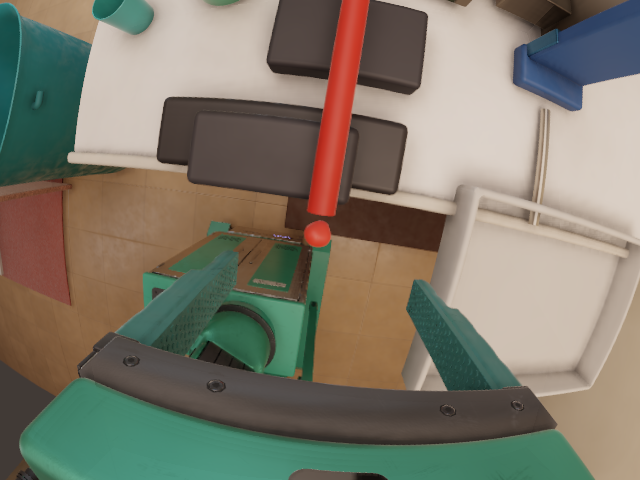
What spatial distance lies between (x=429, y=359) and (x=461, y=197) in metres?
0.241

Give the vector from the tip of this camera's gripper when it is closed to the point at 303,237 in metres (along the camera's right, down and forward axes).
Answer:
(-0.074, -0.040, 1.103)

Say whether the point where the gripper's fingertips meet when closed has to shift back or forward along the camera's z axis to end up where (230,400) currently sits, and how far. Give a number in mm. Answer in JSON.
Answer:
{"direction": "back", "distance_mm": 145}

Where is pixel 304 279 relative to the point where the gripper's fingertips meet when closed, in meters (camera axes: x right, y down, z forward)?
(-0.045, 0.077, 0.609)

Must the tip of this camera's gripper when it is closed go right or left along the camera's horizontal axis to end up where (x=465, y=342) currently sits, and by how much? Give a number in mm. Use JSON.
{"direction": "right", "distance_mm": 63}

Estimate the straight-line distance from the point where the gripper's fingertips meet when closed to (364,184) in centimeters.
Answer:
18.6

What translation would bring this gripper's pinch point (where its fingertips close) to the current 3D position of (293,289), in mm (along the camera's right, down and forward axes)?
(-67, 90, 520)

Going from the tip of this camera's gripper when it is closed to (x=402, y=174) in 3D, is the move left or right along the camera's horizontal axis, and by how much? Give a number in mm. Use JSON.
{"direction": "right", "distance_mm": 112}

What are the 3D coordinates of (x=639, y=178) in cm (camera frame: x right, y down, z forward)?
(68.6, -13.2, 39.0)

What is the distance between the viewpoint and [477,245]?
0.445 meters

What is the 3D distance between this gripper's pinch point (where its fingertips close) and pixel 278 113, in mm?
229

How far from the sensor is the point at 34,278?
4.943ft

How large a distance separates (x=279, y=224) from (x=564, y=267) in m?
1.158

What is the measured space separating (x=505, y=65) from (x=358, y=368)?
5.137ft

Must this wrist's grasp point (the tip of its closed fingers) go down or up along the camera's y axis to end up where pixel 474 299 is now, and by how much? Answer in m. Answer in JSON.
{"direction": "down", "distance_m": 0.072}

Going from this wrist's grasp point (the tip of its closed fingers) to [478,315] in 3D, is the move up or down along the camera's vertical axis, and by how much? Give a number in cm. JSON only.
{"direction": "down", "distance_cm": 10.3}

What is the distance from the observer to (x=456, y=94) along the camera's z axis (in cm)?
38.1

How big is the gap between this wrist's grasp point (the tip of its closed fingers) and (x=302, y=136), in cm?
18.9

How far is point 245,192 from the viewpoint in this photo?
1.369 metres

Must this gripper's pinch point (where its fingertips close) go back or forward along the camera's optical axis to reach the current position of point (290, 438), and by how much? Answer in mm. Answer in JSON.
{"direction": "back", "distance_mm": 153}
